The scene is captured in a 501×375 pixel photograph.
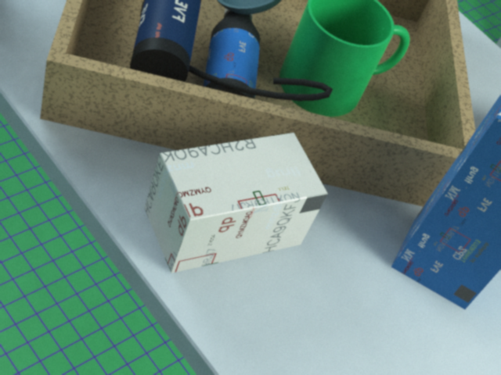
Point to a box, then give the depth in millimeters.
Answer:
(232, 200), 686 millimeters

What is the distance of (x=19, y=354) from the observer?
131.9cm

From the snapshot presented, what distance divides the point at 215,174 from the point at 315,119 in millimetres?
125

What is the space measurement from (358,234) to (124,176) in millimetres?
223

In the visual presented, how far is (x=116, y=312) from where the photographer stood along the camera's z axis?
140.8 cm

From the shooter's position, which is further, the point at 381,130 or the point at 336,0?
the point at 336,0

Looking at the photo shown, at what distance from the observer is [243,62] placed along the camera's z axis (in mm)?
827

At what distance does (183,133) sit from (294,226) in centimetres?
13.8

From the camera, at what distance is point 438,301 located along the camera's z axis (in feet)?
2.55

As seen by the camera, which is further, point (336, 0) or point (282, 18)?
point (282, 18)

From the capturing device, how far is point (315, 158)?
31.60 inches

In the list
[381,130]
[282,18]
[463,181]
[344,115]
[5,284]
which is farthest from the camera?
[5,284]

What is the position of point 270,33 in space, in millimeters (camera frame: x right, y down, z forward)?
(22, -169, 945)

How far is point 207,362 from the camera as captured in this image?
26.75 inches

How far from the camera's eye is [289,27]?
96.0 cm

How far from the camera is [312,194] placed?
28.04 inches

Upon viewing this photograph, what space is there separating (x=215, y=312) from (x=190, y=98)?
0.621ft

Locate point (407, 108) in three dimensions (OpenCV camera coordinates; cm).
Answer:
(16.9, -8.6, 92.7)
